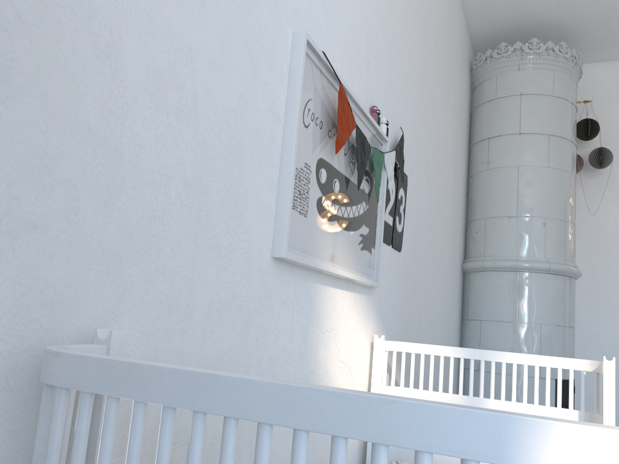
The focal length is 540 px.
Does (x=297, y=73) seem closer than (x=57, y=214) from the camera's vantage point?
No

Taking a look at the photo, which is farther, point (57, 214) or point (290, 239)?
point (290, 239)

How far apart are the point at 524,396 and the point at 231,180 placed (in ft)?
3.82

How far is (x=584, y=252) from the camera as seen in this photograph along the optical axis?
3810mm

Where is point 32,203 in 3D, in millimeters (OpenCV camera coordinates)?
(-297, -36, 576)

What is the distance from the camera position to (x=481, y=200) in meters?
3.57

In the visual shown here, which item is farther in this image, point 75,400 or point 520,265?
point 520,265

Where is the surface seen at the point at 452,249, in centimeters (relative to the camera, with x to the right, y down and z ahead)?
(86, 8, 324)

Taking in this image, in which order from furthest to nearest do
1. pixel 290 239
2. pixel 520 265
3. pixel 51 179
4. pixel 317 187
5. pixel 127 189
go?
pixel 520 265 → pixel 317 187 → pixel 290 239 → pixel 127 189 → pixel 51 179

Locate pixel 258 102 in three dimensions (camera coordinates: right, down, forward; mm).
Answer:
(-98, -256, 1024)

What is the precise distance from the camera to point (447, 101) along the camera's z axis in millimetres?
2990

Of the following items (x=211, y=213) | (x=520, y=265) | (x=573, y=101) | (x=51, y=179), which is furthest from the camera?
(x=573, y=101)

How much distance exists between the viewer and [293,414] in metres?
0.40

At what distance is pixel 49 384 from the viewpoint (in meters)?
0.50

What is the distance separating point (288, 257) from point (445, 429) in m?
0.75

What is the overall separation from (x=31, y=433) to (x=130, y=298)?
0.20m

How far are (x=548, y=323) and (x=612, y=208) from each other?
3.70ft

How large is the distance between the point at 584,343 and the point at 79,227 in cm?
384

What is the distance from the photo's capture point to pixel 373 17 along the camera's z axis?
169 centimetres

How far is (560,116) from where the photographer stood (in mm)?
3487

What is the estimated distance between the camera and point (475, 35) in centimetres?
377

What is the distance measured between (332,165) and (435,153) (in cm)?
150

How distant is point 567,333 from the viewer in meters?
3.31
